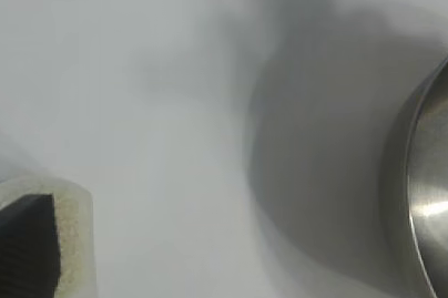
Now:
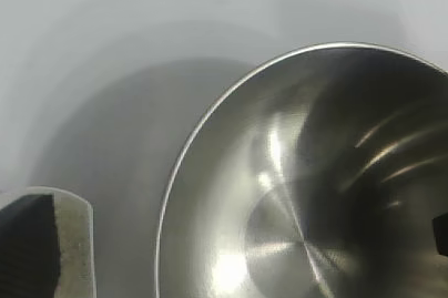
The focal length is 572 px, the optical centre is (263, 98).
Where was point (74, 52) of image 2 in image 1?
[75, 42]
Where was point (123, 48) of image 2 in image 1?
[124, 37]
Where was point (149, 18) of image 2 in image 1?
[150, 7]
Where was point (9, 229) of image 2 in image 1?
on the gripper
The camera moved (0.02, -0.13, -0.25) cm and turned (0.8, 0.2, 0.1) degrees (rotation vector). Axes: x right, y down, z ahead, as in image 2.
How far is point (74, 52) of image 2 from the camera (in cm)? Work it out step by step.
Same point in image 1: (75, 42)
Lens distortion: small
Corrected for the turn = (75, 42) rotated by (-0.8, -0.2, -0.1) degrees = (73, 50)
Parallax in y = 50 − 52 = -2 px, too small to triangulate
Depth by eye ≈ 35.1 cm
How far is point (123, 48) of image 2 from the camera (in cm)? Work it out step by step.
Same point in image 1: (124, 37)
Lens distortion: small
Corrected for the turn = (124, 37) rotated by (-0.8, -0.2, -0.1) degrees = (122, 45)
Parallax in y = 45 − 48 = -3 px, too small to triangulate
Depth by eye ≈ 36.0 cm
